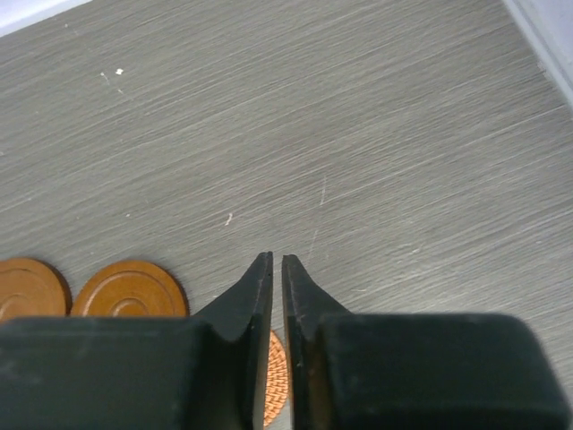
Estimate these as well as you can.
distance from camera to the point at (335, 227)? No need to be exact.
approx. 319 mm
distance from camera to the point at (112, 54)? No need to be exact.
approx. 385 mm
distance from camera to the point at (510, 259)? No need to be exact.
approx. 297 mm
